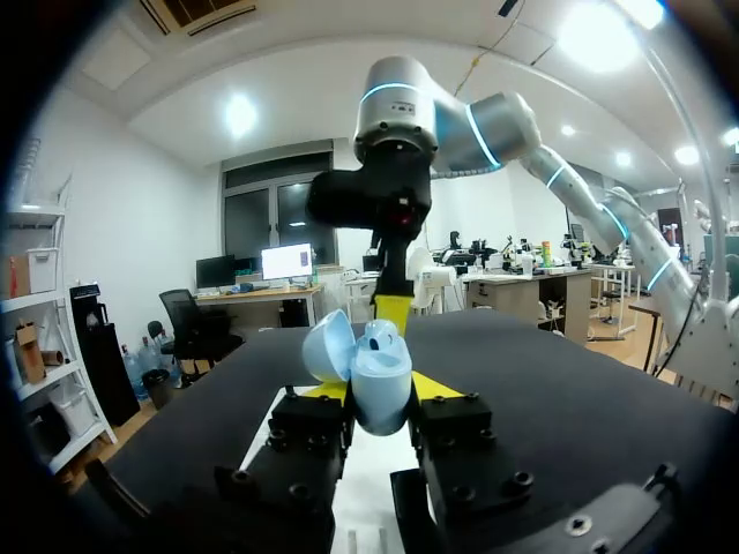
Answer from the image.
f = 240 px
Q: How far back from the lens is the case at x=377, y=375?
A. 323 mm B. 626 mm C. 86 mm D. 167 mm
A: C
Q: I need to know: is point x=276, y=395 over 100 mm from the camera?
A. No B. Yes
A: B
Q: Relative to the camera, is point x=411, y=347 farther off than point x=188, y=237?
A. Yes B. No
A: B
